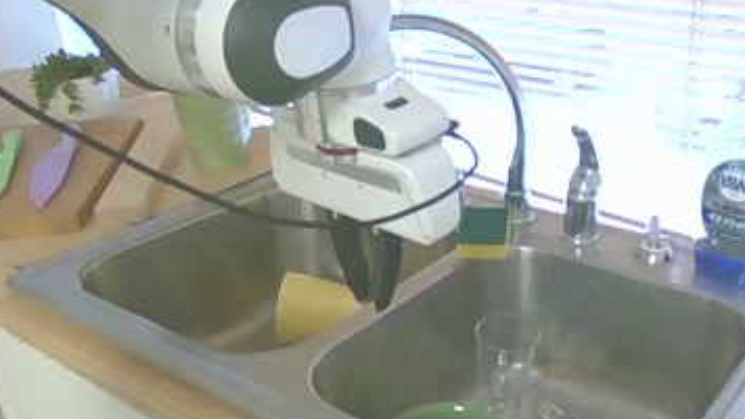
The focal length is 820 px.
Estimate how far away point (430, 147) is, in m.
0.642
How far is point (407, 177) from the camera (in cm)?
61.9
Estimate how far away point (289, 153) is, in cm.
72.8
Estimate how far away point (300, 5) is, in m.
0.531
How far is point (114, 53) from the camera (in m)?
0.580
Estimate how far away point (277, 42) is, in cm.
52.5
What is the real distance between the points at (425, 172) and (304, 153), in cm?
14.3
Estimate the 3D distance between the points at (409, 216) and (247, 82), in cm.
17.2
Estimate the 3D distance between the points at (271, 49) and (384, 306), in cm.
28.8
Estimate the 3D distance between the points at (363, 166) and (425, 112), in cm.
7.2
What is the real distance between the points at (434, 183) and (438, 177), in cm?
0.7
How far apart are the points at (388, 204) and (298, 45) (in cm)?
16.3
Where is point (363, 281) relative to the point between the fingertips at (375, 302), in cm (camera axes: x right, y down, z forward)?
-1.2, -1.9, 0.2
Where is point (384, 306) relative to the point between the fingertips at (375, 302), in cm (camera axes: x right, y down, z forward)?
1.1, 0.2, -2.3
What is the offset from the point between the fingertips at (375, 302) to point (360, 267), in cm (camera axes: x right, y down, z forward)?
-1.3, -3.4, -0.6
